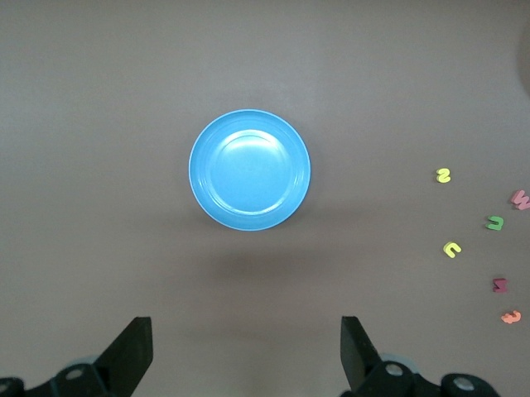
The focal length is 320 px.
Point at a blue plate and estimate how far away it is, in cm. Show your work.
Pixel: (249, 159)
Opposite edges: (189, 169), (310, 169)
Apparent size = 310 − 189 = 121 px
Real size ≈ 19.6 cm
Distance = focal length × real size ÷ apparent size = 320 × 19.6 ÷ 121 = 51.8 cm
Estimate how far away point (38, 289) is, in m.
0.575
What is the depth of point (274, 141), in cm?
52.8
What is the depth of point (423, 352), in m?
0.600
